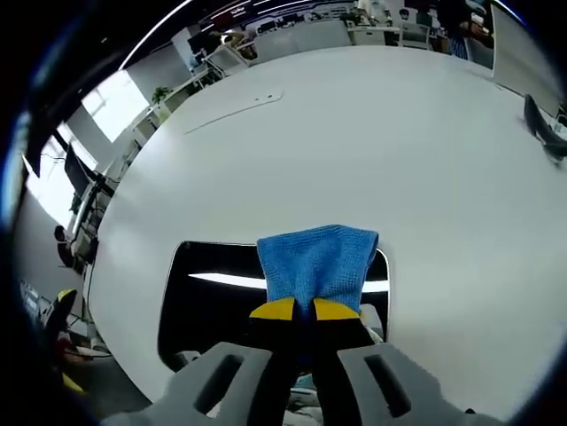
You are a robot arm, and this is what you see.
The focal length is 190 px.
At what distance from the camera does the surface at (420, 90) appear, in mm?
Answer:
242 mm
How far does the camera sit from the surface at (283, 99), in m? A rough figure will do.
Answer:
0.32 m
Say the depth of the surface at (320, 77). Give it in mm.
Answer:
349 mm
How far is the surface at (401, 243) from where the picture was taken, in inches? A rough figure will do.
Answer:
5 in
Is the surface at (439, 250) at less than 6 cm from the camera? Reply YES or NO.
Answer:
NO
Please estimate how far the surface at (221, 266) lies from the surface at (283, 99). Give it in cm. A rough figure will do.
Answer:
32 cm
